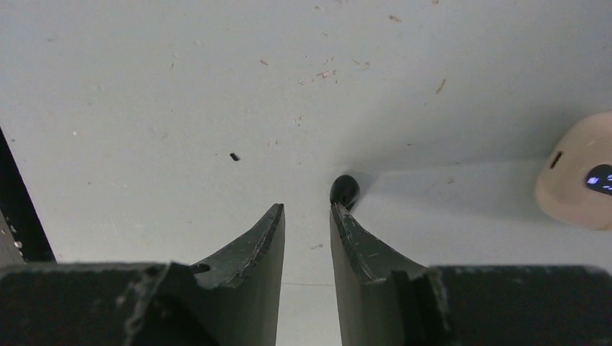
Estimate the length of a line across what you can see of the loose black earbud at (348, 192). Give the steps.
Actual size ≈ 1.6 cm
Edge pixels: (331, 186), (358, 196)
Size in pixels = √((358 − 331)² + (196 − 186)²) = 29 px
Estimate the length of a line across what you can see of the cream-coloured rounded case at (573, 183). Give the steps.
Actual size ≈ 4.5 cm
Edge pixels: (573, 126), (573, 224)
Size in pixels = 224 − 126 = 98 px
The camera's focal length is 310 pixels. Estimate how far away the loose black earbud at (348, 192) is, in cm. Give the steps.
Depth = focal length × actual size / size in pixels = 310 × 1.6 / 29 = 17.1 cm
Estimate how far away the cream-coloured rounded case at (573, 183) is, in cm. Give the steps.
Depth = focal length × actual size / size in pixels = 310 × 4.5 / 98 = 14.2 cm
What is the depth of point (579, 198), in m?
0.136
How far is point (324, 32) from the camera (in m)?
0.141
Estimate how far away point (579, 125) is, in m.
0.138
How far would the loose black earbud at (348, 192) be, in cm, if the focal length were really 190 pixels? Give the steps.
Depth = focal length × actual size / size in pixels = 190 × 1.6 / 29 = 10.5 cm
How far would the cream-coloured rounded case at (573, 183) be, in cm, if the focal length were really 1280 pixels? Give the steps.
Depth = focal length × actual size / size in pixels = 1280 × 4.5 / 98 = 58.8 cm
